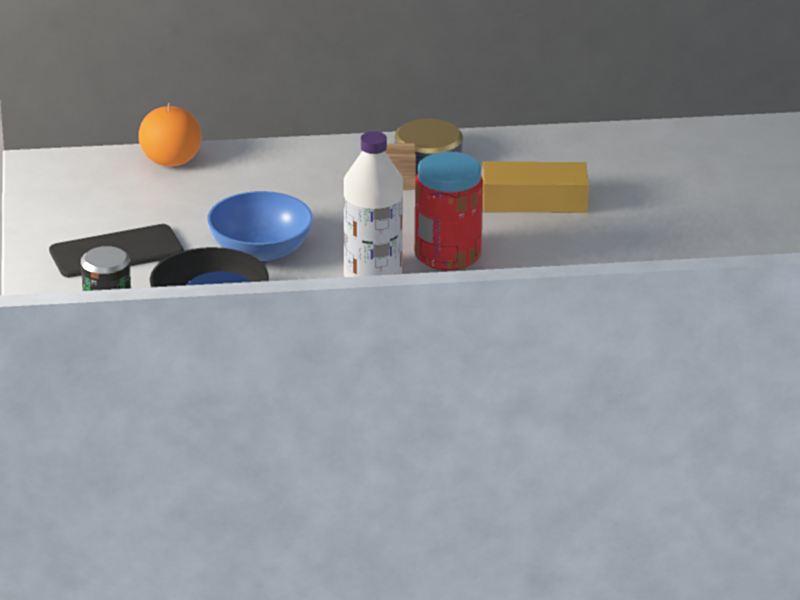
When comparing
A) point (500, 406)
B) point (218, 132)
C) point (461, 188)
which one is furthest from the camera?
point (218, 132)

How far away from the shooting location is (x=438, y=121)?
351.9 centimetres

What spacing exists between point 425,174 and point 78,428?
0.664 m

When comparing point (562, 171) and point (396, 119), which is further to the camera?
point (396, 119)

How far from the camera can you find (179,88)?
382.4 cm

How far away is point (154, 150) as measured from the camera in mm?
3451

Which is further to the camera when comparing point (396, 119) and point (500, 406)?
point (396, 119)

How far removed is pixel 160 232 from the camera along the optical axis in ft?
10.944

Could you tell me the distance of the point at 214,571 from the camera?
9.319 feet

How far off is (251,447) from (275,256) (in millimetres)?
543

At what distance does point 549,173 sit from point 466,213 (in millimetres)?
197

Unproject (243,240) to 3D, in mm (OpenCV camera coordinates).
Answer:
(-186, -71, 3330)

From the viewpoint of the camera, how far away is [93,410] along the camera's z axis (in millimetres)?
2720

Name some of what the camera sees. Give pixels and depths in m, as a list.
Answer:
- block (535, 187): 3.380 m
- jar (448, 211): 3.234 m

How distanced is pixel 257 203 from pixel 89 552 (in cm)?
67.2

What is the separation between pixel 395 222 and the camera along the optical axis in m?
3.212

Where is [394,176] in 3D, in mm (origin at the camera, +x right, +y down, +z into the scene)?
(-6, -140, 3191)

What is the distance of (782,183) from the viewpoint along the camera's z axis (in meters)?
3.465
